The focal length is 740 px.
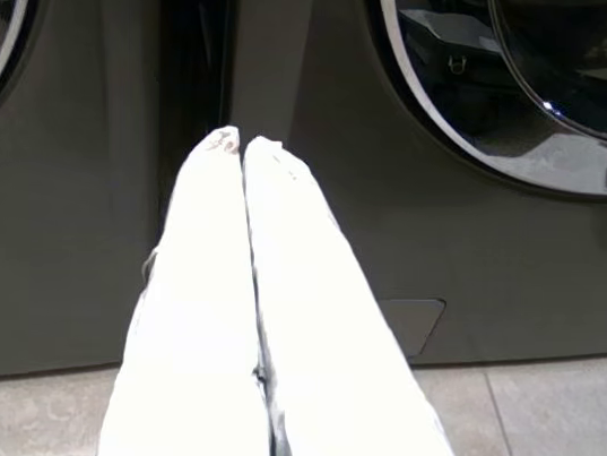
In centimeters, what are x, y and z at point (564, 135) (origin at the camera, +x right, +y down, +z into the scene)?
(19.0, -6.9, 58.6)

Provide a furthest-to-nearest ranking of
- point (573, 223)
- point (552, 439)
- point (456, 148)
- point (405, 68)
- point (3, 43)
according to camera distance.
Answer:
1. point (552, 439)
2. point (573, 223)
3. point (456, 148)
4. point (405, 68)
5. point (3, 43)

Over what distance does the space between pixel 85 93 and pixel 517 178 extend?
34.4 cm

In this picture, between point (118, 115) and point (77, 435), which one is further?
point (77, 435)

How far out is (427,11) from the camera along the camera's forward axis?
482 millimetres

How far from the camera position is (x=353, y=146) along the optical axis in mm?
577

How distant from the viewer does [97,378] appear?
32.11 inches

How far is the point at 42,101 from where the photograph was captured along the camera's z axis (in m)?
0.500

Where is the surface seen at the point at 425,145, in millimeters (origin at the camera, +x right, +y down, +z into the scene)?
(90, -63, 583)

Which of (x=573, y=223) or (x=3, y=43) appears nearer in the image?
(x=3, y=43)

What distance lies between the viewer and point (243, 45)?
1.657ft

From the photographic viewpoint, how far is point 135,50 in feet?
1.613

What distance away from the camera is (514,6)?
501mm

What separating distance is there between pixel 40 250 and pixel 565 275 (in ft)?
1.627

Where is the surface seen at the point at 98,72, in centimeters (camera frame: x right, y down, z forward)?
(-14.2, -10.8, 49.6)

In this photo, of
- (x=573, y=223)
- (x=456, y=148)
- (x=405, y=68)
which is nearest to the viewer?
(x=405, y=68)

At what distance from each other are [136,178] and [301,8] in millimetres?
201

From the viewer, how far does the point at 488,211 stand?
25.95 inches

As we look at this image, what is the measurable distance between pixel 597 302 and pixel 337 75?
433 mm

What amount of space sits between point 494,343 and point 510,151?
0.316 meters

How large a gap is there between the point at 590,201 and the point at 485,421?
0.981ft

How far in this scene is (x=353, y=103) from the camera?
542 millimetres

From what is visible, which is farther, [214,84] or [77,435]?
[77,435]
